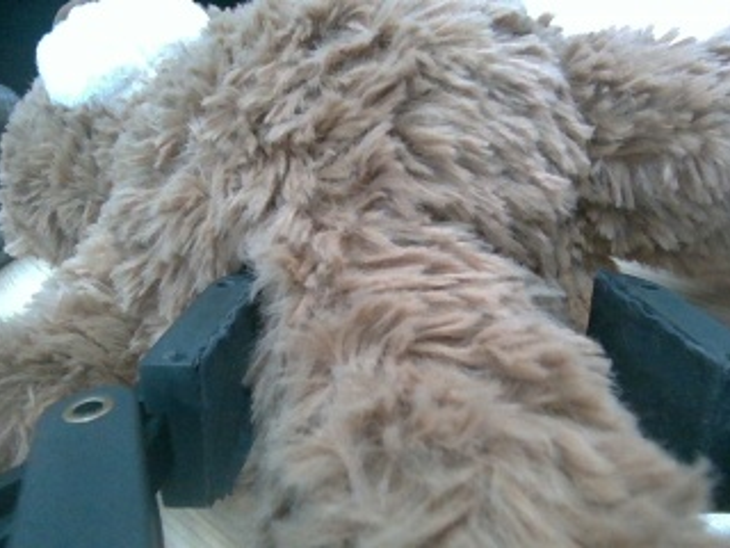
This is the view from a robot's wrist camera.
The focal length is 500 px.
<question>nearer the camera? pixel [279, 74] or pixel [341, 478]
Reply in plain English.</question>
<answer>It looks like pixel [341, 478] is nearer.</answer>
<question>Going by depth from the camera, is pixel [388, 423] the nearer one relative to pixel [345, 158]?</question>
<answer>Yes.</answer>
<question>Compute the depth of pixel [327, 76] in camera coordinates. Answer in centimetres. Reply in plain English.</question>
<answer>The depth is 9.3 cm.</answer>
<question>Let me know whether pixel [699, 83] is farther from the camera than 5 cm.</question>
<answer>Yes.</answer>
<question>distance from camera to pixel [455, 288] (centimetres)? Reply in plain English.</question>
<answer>Its depth is about 8.1 cm.</answer>
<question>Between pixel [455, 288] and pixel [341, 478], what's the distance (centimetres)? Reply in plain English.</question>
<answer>The distance is about 3.4 cm.</answer>
